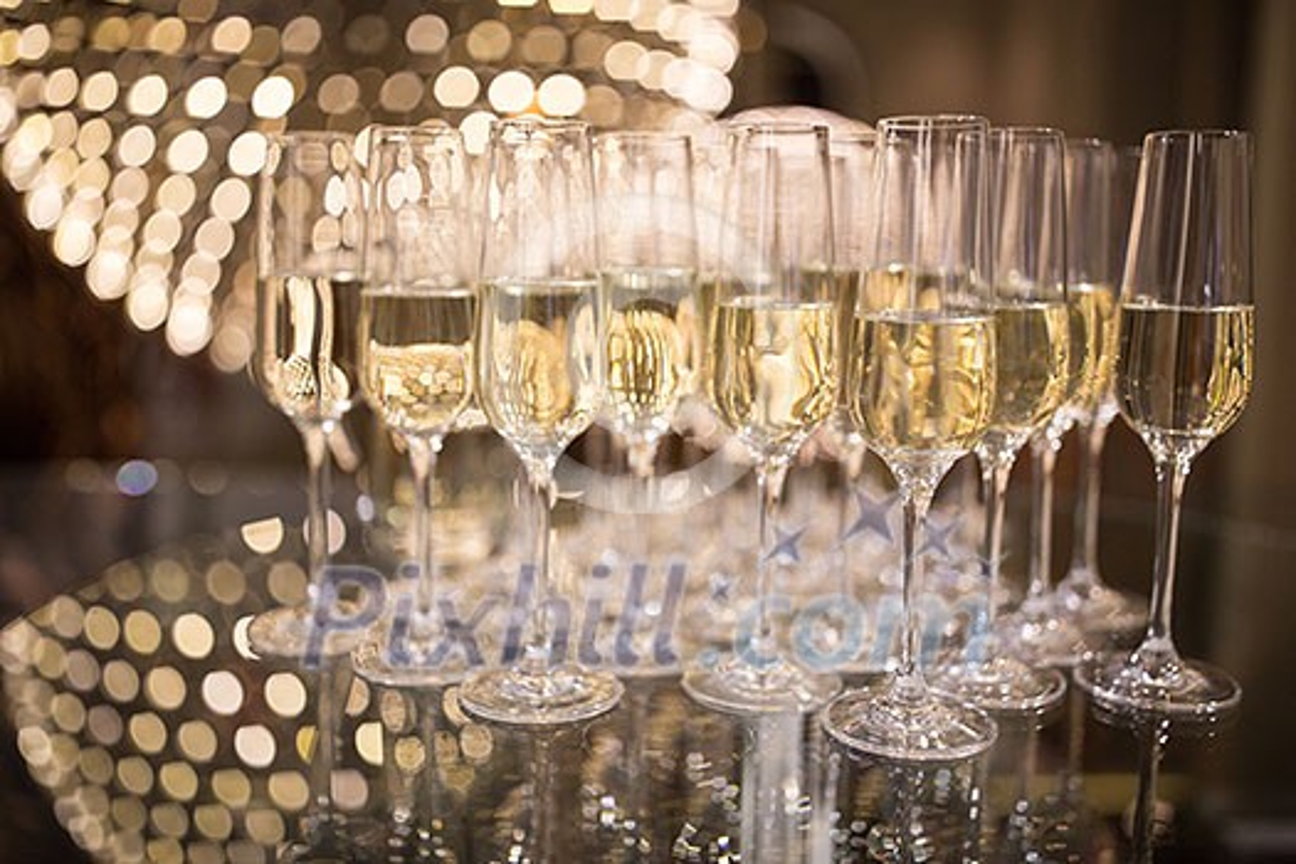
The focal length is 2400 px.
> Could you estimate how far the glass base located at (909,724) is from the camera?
Approx. 34.7 inches
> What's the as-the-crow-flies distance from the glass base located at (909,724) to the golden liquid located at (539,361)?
Approx. 7.5 inches
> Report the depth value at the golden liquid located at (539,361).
Approx. 35.0 inches
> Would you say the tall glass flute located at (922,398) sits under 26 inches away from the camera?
No
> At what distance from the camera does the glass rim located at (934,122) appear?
Approx. 33.7 inches
